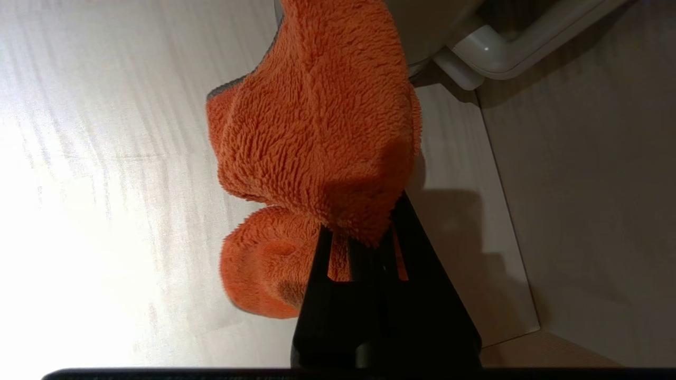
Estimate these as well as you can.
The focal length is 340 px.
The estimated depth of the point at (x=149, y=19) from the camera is 27.4 centimetres.
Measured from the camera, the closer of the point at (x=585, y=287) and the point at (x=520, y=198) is the point at (x=585, y=287).
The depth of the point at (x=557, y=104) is 20.0 centimetres.
